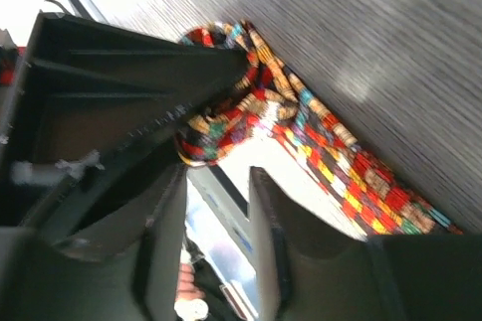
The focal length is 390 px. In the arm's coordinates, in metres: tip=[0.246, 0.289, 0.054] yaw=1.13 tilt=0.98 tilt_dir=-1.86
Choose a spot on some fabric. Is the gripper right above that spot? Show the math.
Fabric: at (269, 102)
Where the gripper would land: (279, 132)
Offset right in the image: about -0.005 m
Offset up in the image: about 0.018 m
Image right, in the arm's axes = (cos(yaw), sin(yaw)) = (cos(1.13), sin(1.13)) = (0.427, 0.904)
Image up, in the arm's axes = (-sin(yaw), cos(yaw)) = (-0.904, 0.427)
Move = offset right * image right + offset up * image up = -0.005 * (0.427, 0.904) + 0.018 * (-0.904, 0.427) = (-0.018, 0.003) m
Goal = tip + move = (0.246, 0.289) + (-0.018, 0.003) = (0.228, 0.292) m
Length of the move = sqrt((-0.018)^2 + 0.003^2) = 0.018 m
Lined up (within 0.02 m)? 0.018 < 0.02, so yes
